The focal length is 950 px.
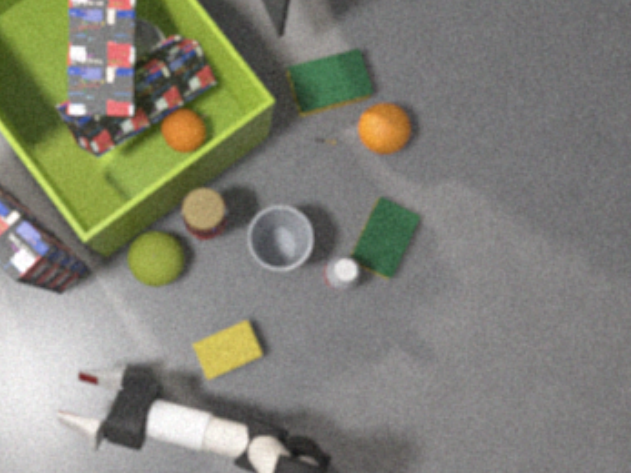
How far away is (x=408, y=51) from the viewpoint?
4.827 ft

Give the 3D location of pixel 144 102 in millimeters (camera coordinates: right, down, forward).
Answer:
(-239, -187, 1315)

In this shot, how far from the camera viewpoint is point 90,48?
1.25m

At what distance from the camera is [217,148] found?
1.23 metres

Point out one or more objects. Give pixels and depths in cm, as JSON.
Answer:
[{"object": "bottle", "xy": [340, 273], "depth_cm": 132.0}, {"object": "jar", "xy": [204, 213], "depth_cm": 127.2}, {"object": "sponge", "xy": [384, 237], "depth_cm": 140.9}]

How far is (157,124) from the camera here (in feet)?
4.66

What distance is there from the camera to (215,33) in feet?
4.00

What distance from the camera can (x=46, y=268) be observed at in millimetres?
1158

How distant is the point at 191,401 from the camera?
1.38 m

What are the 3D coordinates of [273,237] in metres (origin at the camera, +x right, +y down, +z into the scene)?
(-0.063, 0.001, 1.416)

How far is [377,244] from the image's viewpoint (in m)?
1.41
